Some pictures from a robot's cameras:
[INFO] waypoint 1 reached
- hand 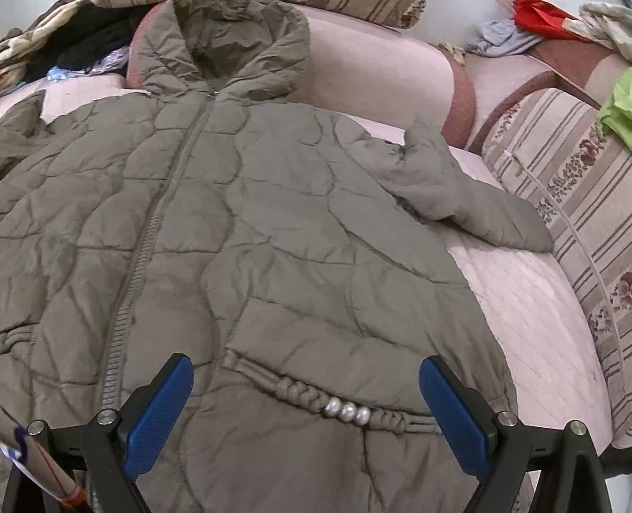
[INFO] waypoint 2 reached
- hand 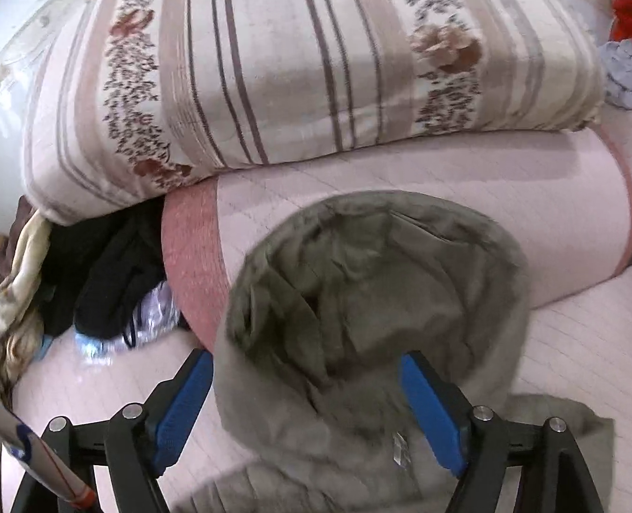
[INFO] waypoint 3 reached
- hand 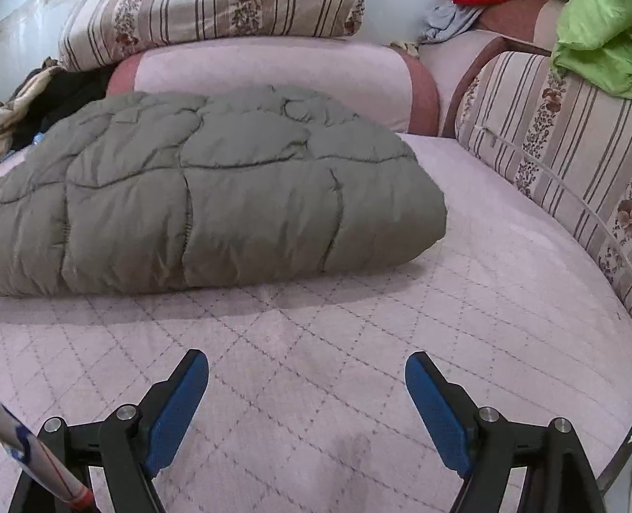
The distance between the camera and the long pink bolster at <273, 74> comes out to 53 cm.
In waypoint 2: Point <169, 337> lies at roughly 37 cm from the camera.
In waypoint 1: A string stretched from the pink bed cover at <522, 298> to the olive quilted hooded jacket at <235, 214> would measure 37 cm.
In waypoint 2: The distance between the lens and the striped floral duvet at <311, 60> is 20 cm.
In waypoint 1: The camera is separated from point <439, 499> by 11 cm.
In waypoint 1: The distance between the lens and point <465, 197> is 31 cm.
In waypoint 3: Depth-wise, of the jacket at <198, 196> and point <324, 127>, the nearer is the jacket at <198, 196>.
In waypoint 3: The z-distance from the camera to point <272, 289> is 23 cm.
